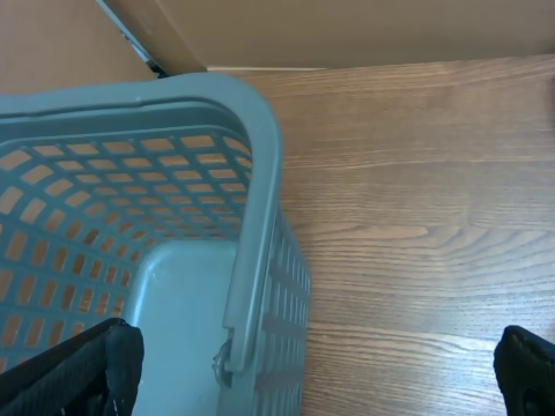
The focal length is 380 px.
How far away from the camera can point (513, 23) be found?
1.513ft

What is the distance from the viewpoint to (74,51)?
602 mm

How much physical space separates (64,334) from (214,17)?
0.488 metres

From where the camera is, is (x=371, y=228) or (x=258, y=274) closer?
(x=258, y=274)

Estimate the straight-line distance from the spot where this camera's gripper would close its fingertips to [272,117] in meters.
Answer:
0.150

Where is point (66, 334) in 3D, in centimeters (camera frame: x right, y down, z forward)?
(-22.0, 13.3, 41.4)

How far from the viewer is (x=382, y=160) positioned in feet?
1.615

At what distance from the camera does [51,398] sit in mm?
72

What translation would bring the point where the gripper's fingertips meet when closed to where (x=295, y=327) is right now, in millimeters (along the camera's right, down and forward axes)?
(8, 74, 244)

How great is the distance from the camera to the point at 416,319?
0.405 metres

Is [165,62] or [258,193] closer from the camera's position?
[258,193]

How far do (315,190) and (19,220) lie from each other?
0.322 meters

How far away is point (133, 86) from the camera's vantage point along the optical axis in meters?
0.263

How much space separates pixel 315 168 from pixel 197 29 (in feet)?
1.066

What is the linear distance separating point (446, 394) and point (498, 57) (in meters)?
0.455

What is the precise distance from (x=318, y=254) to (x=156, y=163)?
9.19 inches

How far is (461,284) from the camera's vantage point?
403 mm

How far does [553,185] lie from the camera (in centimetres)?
40.9

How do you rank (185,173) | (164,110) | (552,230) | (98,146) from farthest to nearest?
(552,230)
(185,173)
(98,146)
(164,110)

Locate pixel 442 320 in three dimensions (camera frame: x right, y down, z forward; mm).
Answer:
(181, 124, 396)

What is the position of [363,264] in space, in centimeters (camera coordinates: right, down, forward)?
(10.5, 6.8, 44.8)

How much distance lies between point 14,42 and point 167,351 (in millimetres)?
442

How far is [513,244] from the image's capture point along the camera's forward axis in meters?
0.400

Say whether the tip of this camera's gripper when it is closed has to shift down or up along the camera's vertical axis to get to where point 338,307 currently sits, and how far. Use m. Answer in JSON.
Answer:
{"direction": "down", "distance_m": 0.084}

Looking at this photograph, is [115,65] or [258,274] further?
[115,65]

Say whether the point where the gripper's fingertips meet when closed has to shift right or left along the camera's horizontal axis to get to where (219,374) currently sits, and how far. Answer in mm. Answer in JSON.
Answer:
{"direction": "left", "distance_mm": 34}

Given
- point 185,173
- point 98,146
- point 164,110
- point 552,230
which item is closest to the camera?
point 164,110
